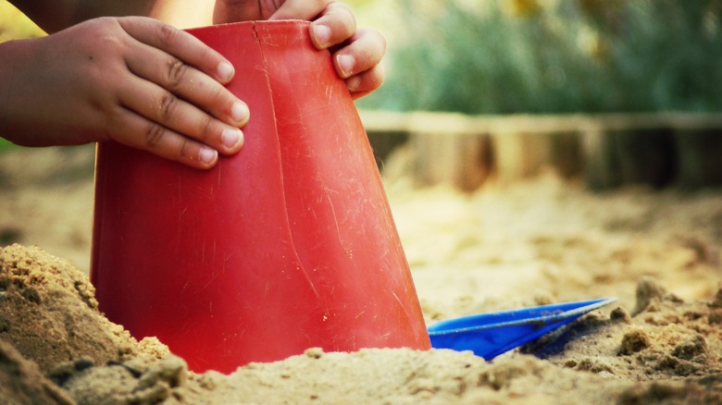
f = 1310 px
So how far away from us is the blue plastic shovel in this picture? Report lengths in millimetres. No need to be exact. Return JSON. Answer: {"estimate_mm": 703}
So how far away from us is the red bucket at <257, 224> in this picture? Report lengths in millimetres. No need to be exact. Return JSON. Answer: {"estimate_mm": 620}
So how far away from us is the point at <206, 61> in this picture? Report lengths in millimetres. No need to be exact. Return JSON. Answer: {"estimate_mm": 618}
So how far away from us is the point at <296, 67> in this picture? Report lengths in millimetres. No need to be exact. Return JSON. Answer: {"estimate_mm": 643}
